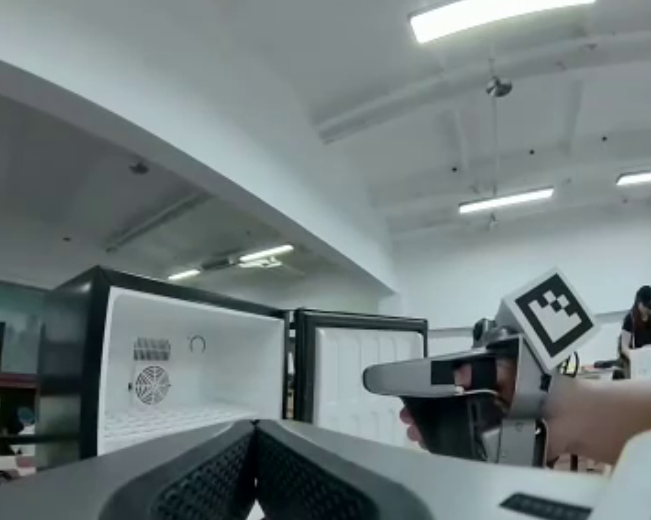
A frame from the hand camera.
If you stretched a string from the spot at (422, 207) straight to the spot at (463, 257), how long would it be? Report lengths in feet. Reply in plain English.

approx 3.7 feet

which one is more distant the spot at (318, 163) or the spot at (362, 193)
Reply in plain English.

I'd go with the spot at (362, 193).

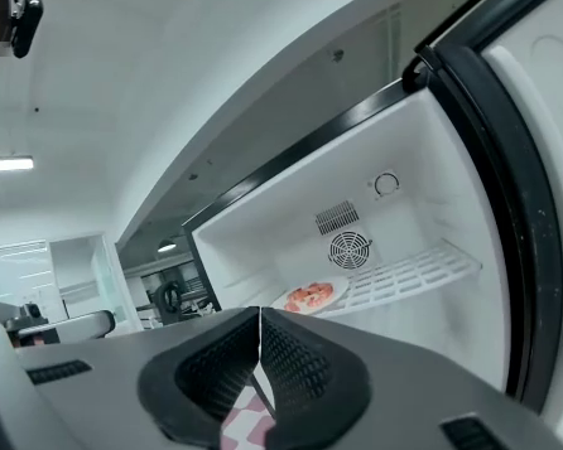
If you stretched a string from the spot at (192, 58) straight to the spot at (350, 64), how long would it be? Report lengths in feet. Reply in plain English.

approx 7.4 feet

which one is more distant the spot at (177, 303) or the spot at (192, 58)
Reply in plain English.

I'd go with the spot at (192, 58).

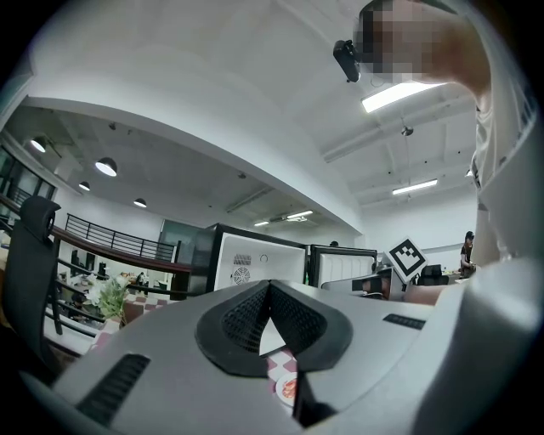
If you stretched a string from the spot at (371, 231) straight to the spot at (265, 138), how long would it be? Report lengths in feet. Reply in plain English.

approx 14.4 feet

which one is more distant the spot at (350, 111) or the spot at (371, 231)
Reply in plain English.

I'd go with the spot at (371, 231).

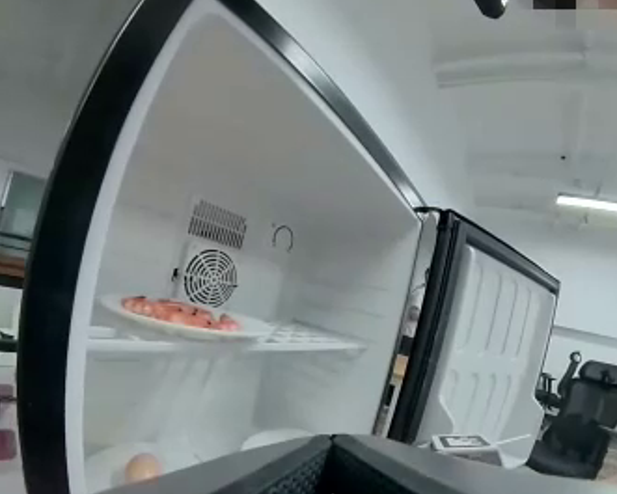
If you stretched a string from the spot at (304, 176) straight to the spot at (332, 179), how long would it be? Report lengths in feet. Reply in plain English.

approx 0.1 feet

which one is more distant the spot at (163, 75) or the spot at (336, 219)
Reply in plain English.

I'd go with the spot at (336, 219).

